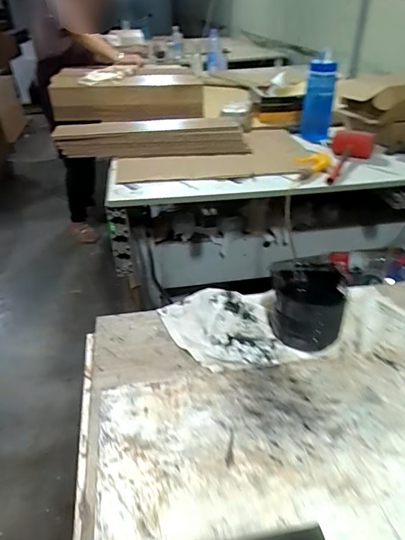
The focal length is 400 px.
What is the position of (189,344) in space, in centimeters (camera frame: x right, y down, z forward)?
(-1.9, 10.9, 57.8)

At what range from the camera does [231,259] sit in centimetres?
162.2

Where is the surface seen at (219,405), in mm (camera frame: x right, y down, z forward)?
(21, 169, 493)

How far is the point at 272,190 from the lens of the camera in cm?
112.6

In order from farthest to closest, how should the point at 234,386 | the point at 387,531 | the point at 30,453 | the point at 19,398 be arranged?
the point at 19,398 → the point at 30,453 → the point at 234,386 → the point at 387,531

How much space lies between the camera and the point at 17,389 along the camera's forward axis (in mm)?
1679

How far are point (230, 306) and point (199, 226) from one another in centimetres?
92.4

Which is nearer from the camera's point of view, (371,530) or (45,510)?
(371,530)

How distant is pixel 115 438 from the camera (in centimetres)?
46.0

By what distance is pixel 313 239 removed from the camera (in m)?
1.624

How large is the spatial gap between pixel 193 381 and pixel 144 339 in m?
0.117

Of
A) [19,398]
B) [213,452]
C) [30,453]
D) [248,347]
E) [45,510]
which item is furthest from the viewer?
[19,398]

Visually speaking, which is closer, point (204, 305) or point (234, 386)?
point (234, 386)

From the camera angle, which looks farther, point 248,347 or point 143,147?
point 143,147

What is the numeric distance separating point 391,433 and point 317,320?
0.515 feet

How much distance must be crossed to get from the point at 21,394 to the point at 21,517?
1.588 ft

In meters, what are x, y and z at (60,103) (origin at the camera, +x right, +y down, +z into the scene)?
(-0.622, -0.730, 1.734)

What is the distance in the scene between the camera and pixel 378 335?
60.0cm

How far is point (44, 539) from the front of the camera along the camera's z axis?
4.222ft

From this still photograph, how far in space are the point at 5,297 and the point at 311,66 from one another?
79.23 inches

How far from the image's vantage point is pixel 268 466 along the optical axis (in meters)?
0.432

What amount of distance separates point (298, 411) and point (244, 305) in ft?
0.631

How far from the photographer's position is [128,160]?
1.367m
